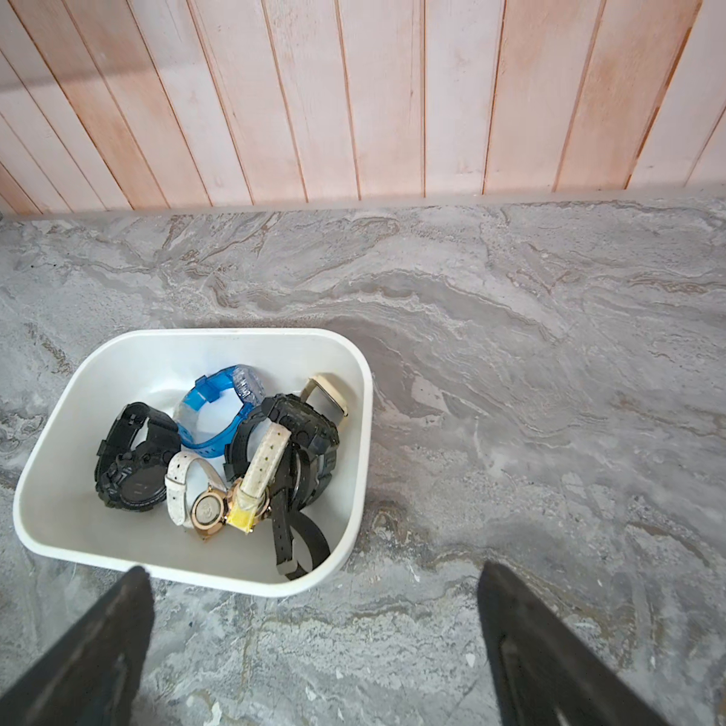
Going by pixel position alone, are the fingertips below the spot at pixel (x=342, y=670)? no
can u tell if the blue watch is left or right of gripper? left
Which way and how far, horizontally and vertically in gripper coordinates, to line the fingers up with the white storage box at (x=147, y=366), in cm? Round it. 16 to the left, 8 down
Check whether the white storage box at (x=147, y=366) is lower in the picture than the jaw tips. no
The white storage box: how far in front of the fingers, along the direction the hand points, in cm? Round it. 26
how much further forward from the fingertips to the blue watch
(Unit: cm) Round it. 23
